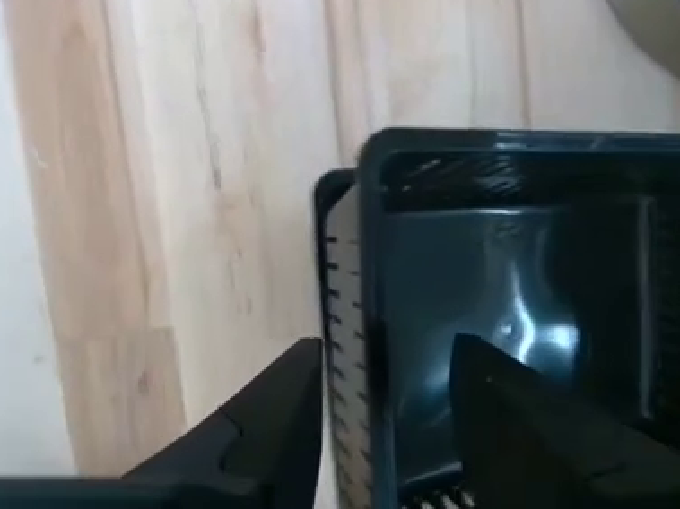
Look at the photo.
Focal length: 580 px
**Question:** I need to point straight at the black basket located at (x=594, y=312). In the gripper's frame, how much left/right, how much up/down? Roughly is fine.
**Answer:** right by 9 cm, down by 4 cm

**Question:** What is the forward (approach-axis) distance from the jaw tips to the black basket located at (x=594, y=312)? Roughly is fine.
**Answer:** 11 cm

